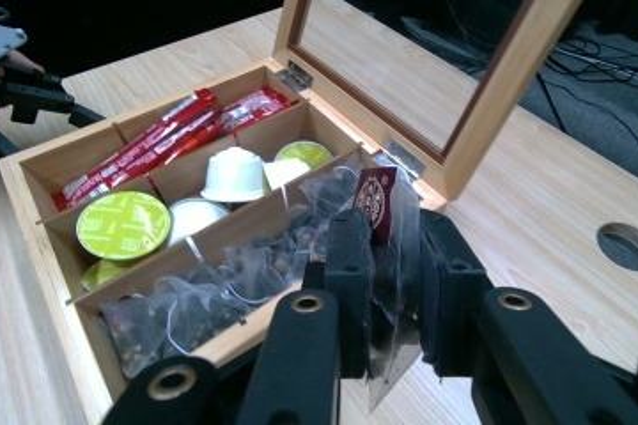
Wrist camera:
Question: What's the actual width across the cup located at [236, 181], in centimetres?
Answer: 4.1 cm wide.

